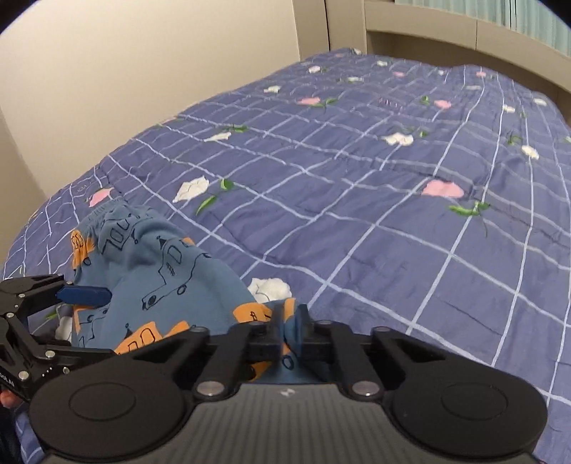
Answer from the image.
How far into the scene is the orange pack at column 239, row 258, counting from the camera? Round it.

This image doesn't seem to have an orange pack in it.

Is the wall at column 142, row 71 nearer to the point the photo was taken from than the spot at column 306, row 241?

No

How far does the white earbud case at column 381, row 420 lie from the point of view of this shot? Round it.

I can't find the white earbud case in this picture.

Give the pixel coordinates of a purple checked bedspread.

column 393, row 214

